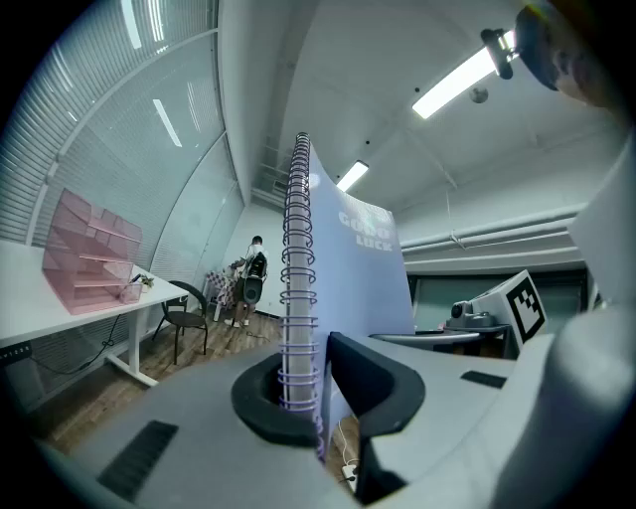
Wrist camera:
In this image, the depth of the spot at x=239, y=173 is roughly 83.9 in.
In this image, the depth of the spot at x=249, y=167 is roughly 94.7 in.
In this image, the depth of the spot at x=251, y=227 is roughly 130.7 in.
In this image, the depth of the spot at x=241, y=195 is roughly 105.9 in.
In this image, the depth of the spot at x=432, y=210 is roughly 88.0 in.
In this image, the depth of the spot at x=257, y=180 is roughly 126.6 in.
